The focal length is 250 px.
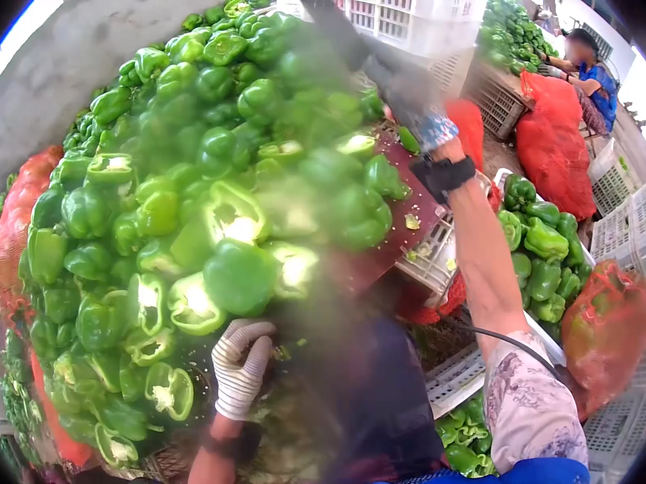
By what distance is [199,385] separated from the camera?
0.312 metres

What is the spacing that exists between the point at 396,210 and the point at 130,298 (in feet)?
1.529

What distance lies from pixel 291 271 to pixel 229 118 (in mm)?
329

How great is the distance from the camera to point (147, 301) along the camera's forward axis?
0.300 meters

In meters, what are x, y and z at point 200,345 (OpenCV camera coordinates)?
(-0.198, 0.165, 0.340)

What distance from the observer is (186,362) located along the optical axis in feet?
1.073

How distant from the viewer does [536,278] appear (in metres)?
0.399

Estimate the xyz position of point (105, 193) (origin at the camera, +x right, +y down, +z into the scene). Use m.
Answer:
(-0.440, -0.103, 0.352)

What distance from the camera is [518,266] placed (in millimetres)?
435

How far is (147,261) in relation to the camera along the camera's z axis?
304 millimetres

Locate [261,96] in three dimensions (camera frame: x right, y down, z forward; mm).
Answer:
(-105, -253, 369)

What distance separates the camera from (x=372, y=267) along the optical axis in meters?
0.387

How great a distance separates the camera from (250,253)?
316mm

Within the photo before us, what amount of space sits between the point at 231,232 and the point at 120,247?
0.204 meters

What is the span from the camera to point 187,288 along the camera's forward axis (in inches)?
12.89
